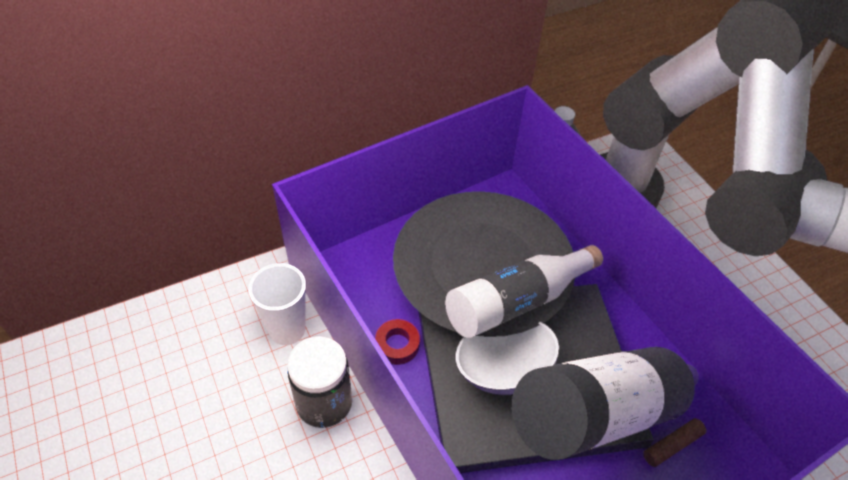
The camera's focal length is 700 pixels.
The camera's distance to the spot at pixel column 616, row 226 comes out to 96 centimetres.
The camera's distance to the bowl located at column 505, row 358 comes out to 89 centimetres.
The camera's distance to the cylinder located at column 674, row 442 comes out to 84 centimetres.
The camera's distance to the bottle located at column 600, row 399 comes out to 67 centimetres.
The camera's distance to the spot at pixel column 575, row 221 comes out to 104 centimetres.
